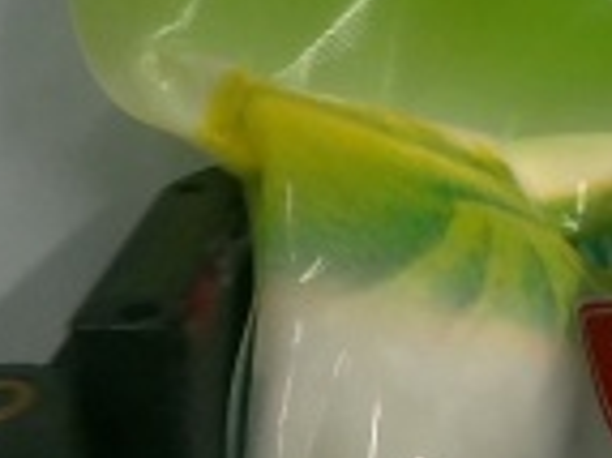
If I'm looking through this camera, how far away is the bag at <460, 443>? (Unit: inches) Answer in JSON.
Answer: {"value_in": 2.8}
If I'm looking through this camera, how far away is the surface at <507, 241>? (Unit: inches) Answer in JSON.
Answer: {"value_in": 3.1}
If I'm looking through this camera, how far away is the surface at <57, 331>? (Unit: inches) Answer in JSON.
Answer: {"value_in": 4.4}
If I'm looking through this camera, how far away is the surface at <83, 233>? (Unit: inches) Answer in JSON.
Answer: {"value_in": 4.5}
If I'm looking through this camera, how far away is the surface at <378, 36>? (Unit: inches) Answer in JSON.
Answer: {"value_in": 3.8}
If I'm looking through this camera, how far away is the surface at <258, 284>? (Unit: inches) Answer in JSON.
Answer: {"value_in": 3.1}
